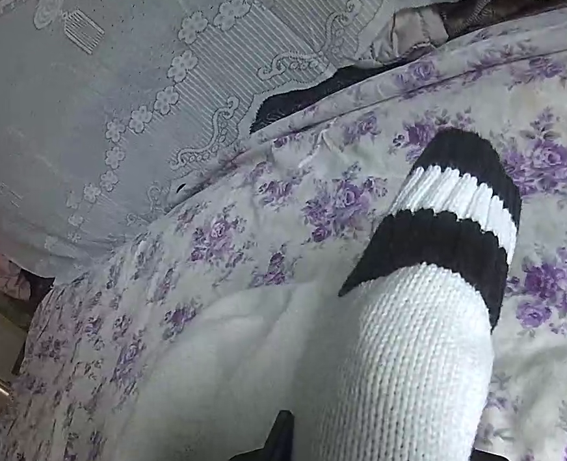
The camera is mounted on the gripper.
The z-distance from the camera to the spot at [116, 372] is 40 centimeters.
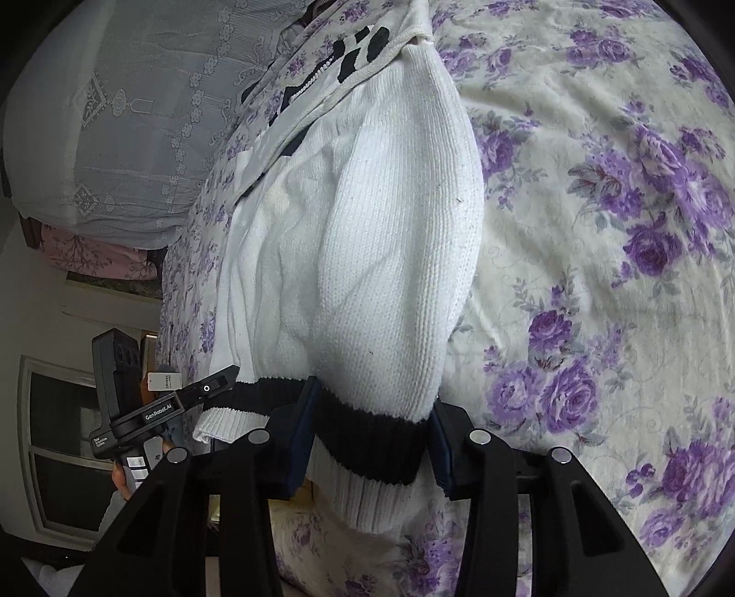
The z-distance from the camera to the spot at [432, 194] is 11 centimeters.
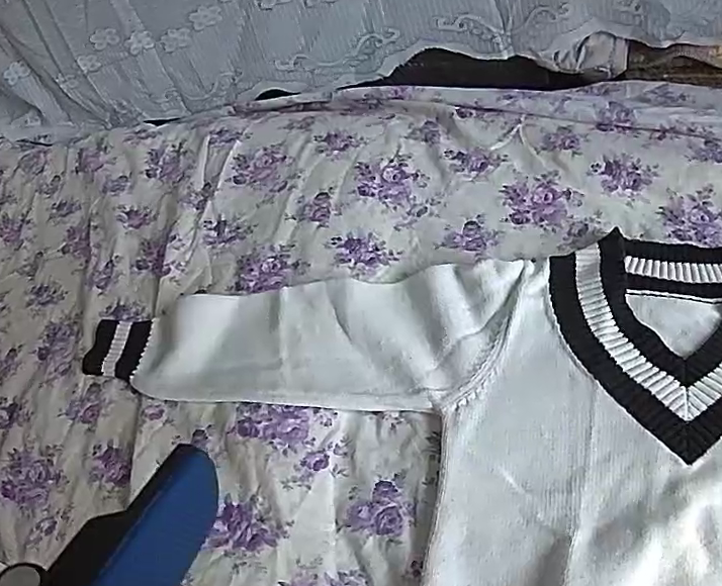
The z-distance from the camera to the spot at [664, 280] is 49 centimeters.
